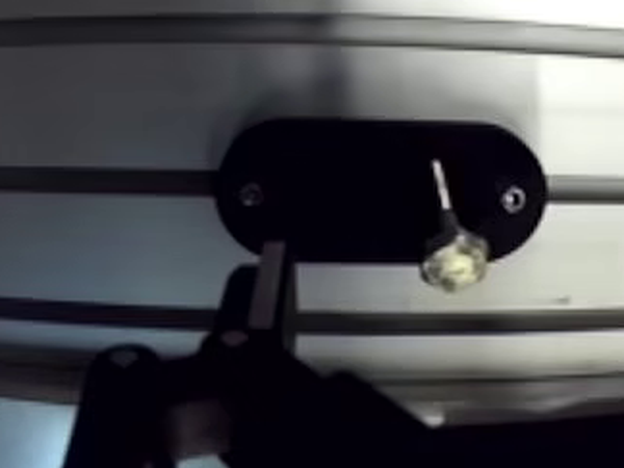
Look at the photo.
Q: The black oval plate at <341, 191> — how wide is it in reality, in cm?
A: Approximately 4.3 centimeters.
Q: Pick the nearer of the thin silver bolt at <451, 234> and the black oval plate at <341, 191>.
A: It's the thin silver bolt.
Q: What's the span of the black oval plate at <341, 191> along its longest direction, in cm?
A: Estimated 10.3 centimeters.
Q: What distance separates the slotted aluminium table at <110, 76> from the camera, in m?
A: It's 0.224 meters away.
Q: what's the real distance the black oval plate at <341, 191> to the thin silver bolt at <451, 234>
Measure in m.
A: My estimate is 0.044 meters.
